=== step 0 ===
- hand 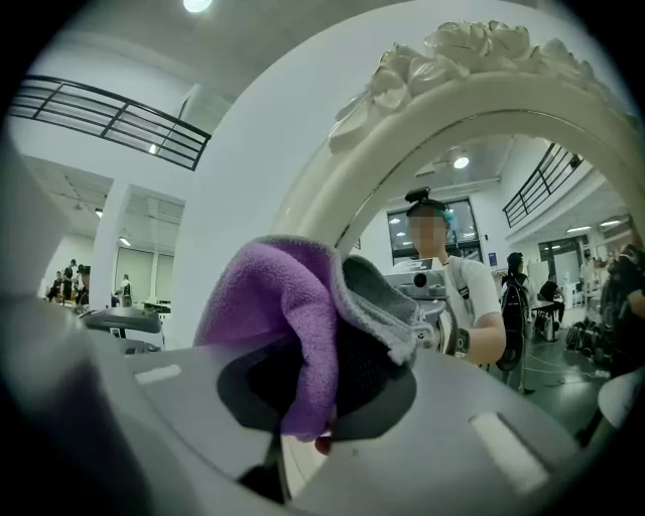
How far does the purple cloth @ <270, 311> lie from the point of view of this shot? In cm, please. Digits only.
9.5
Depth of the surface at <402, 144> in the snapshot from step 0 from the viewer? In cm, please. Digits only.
8.3
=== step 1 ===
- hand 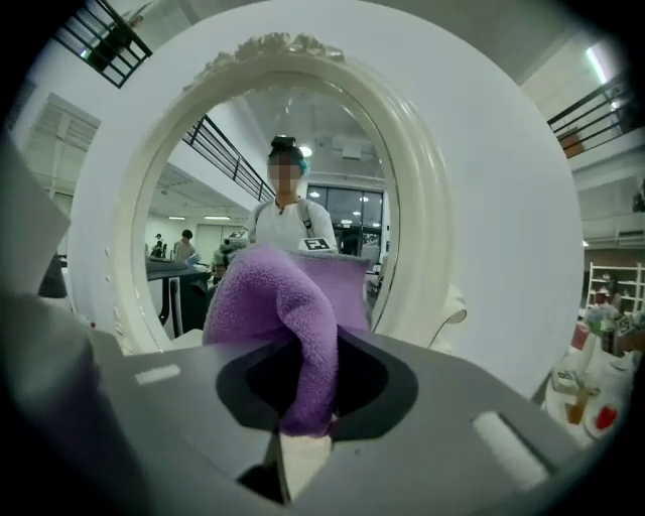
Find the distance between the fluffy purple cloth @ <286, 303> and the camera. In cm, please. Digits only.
8.7
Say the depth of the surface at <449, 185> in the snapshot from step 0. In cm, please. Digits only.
410.5
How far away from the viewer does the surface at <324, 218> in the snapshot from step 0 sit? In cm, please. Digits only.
10.1
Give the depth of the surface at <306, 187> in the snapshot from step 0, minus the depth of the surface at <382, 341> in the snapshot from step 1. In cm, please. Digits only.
3.1
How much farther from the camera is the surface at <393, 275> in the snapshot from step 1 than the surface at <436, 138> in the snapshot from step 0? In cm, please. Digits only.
7.3
